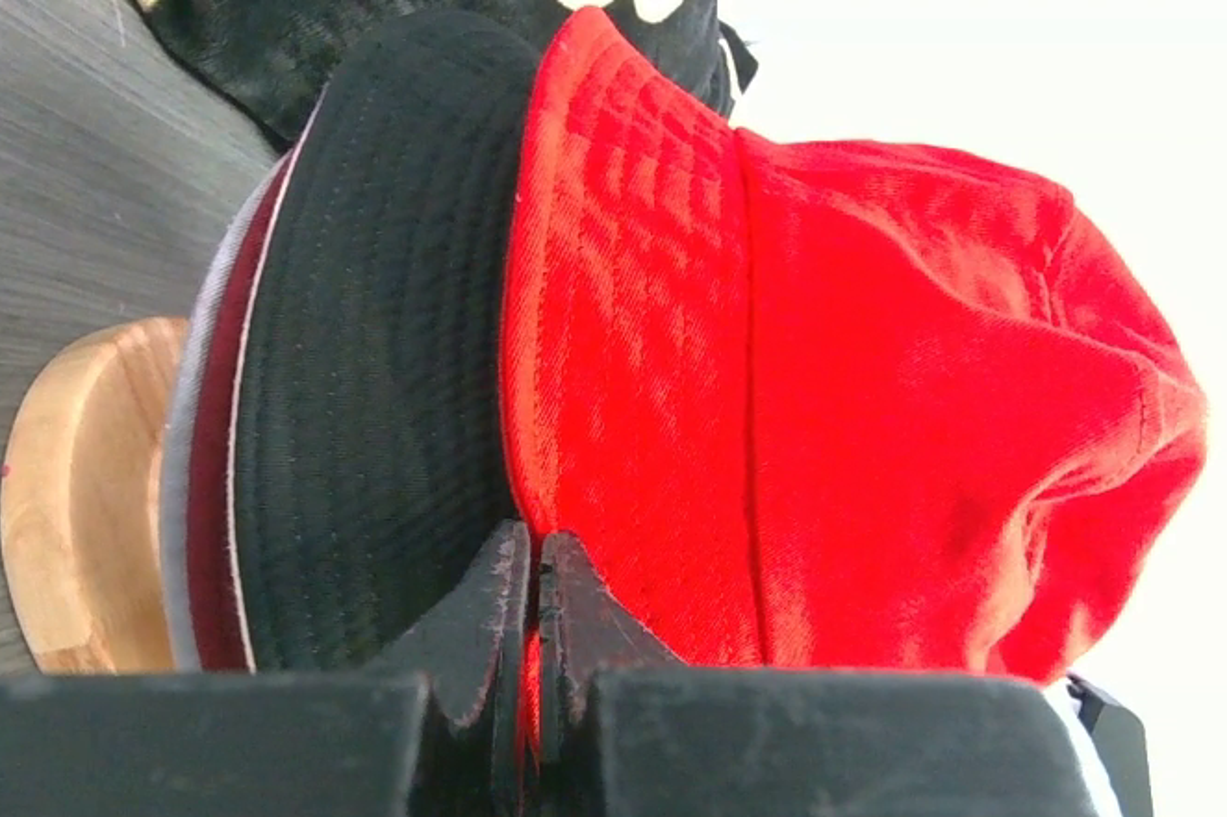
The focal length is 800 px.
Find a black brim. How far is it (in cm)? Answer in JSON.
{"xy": [373, 499], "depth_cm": 14.5}
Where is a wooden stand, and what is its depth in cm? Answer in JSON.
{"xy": [78, 490], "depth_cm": 21.5}
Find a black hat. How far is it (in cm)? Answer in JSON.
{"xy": [264, 47], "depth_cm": 35.8}
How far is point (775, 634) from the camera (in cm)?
15.4
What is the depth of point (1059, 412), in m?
0.159
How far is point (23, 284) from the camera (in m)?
0.239
